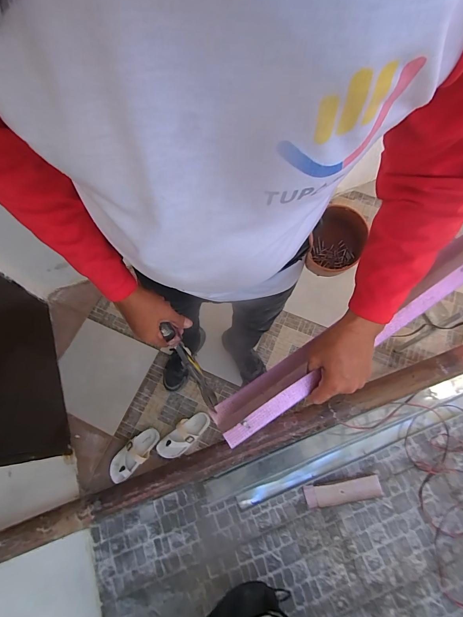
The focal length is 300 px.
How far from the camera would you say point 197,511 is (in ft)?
3.580

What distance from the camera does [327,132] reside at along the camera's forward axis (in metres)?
0.183

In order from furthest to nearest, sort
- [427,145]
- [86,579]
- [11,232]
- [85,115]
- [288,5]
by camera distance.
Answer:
[11,232] → [86,579] → [427,145] → [85,115] → [288,5]

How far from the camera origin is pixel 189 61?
15.5 centimetres

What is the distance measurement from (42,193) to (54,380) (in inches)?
48.14

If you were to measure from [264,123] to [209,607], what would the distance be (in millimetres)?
1423

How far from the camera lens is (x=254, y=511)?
44.77 inches

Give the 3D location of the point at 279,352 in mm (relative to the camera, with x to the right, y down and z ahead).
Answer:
(219, 203, 1378)

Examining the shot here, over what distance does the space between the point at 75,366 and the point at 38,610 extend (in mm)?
830

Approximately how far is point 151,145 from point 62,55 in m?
0.059

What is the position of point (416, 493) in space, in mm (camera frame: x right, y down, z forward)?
(708, 710, 1152)

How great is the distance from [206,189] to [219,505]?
1.227 m

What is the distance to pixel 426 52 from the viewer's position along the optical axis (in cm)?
14.8

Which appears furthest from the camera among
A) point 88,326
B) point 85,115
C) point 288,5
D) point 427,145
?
point 88,326

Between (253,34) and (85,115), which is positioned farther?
(85,115)

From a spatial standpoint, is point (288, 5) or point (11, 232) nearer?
point (288, 5)

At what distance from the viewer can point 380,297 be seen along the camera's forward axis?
37.3 centimetres

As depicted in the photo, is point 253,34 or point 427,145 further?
point 427,145

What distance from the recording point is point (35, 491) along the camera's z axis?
3.068 feet

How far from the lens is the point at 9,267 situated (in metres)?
1.159

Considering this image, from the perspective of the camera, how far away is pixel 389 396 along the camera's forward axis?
21.77 inches

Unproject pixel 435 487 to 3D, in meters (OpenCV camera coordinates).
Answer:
(0.790, 0.694, 1.166)

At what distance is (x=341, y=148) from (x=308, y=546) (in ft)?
4.421
